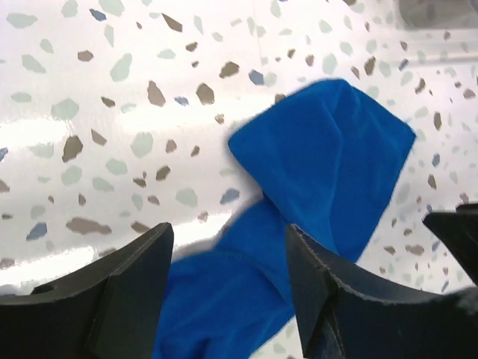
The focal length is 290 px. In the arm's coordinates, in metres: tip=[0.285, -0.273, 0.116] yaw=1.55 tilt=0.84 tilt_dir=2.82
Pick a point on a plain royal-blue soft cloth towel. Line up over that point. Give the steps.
Plain royal-blue soft cloth towel: pixel (326, 152)
Where the gripper would land: (193, 204)
Error right in the picture ≈ 0.120 m
Error up in the picture ≈ 0.046 m
Picture right, in the arm's axes = (cos(yaw), sin(yaw)) = (cos(1.55), sin(1.55)) = (0.021, 1.000)
Picture up, in the arm's axes = (-sin(yaw), cos(yaw)) = (-1.000, 0.021)
Move = error right · picture right + error up · picture up = 0.120 · (0.021, 1.000) + 0.046 · (-1.000, 0.021) = (-0.043, 0.121) m
Target = tip + move = (0.285, -0.273) + (-0.043, 0.121) = (0.242, -0.152) m
Distance to move = √((-0.043)² + 0.121²) = 0.128 m
Lined up already (within 0.02 m)? 0.128 ≥ 0.02, so no
